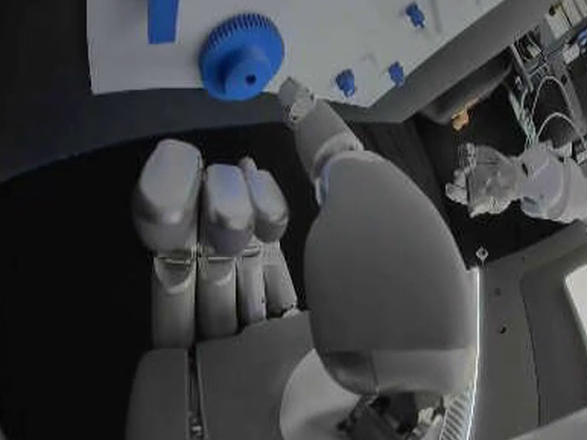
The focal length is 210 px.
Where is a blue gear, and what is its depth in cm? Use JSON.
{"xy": [241, 55], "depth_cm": 11.6}
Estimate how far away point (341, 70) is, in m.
0.217
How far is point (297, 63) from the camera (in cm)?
17.5
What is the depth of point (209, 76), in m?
0.123
